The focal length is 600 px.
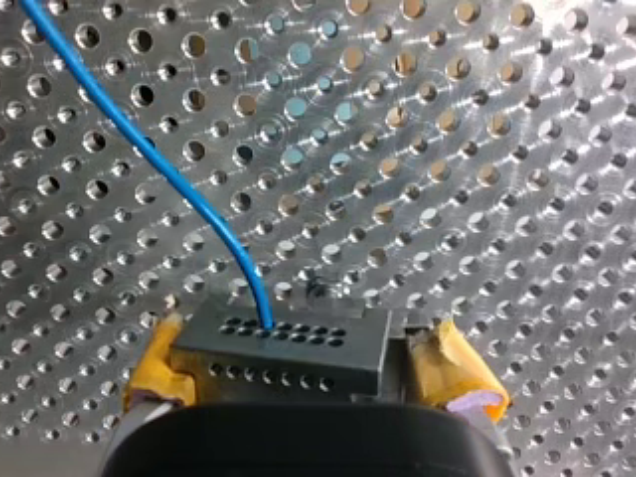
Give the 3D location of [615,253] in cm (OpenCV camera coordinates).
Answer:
(12.7, 0.7, 26.2)

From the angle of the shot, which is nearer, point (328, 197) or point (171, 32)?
point (171, 32)

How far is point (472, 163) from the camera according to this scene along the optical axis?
0.809 feet

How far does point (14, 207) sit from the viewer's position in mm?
252

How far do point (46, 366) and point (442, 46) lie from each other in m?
0.229

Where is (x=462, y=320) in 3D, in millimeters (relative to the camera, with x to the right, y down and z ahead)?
(66, 38, 274)

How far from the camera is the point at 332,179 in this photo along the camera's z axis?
249mm

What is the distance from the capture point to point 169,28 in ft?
0.742

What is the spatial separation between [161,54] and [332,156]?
0.077 metres

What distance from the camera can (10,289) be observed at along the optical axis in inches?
10.49

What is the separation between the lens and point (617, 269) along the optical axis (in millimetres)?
265

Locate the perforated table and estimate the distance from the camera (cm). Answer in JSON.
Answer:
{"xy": [519, 179], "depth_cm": 25.0}

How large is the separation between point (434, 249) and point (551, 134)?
0.065m

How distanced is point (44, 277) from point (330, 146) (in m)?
0.140

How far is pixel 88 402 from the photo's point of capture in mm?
292

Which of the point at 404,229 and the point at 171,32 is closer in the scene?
the point at 171,32

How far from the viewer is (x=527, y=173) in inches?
9.79
